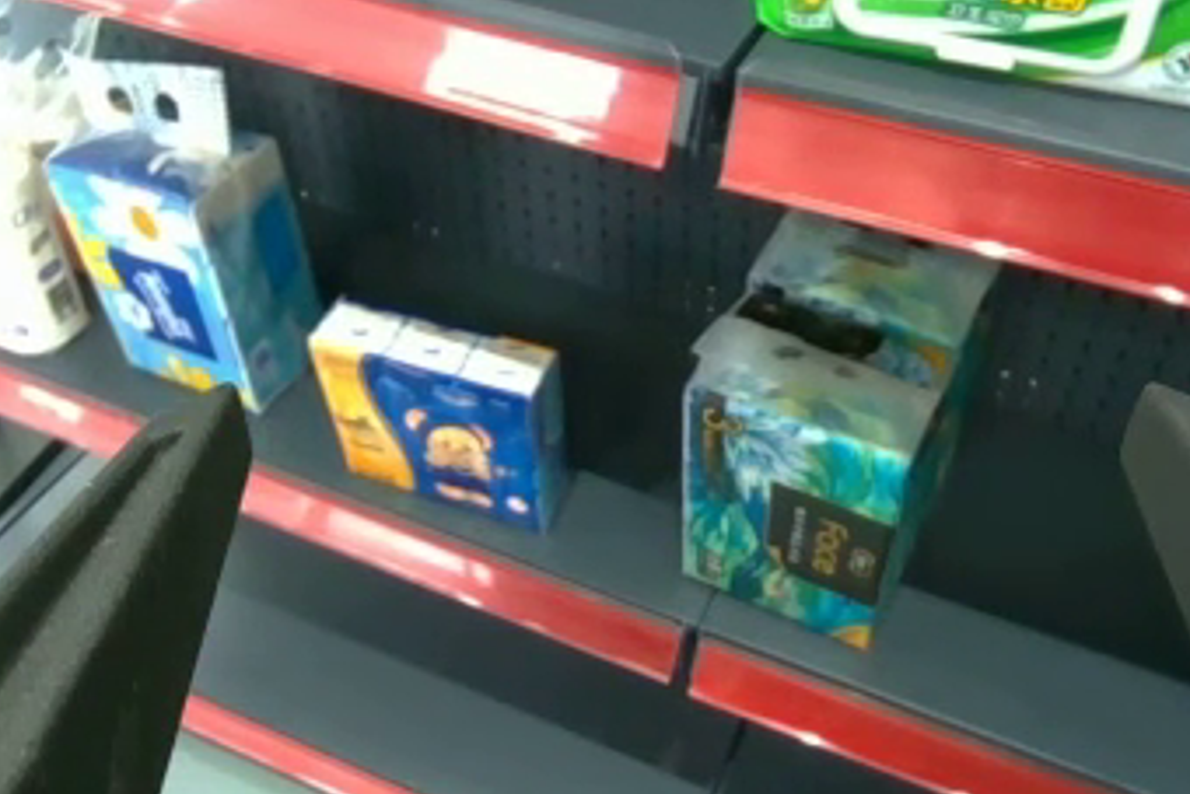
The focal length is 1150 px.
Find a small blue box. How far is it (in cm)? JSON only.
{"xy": [176, 218], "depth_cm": 74.4}
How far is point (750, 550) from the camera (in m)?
0.704
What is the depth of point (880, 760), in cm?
70.3
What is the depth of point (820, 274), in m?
0.667
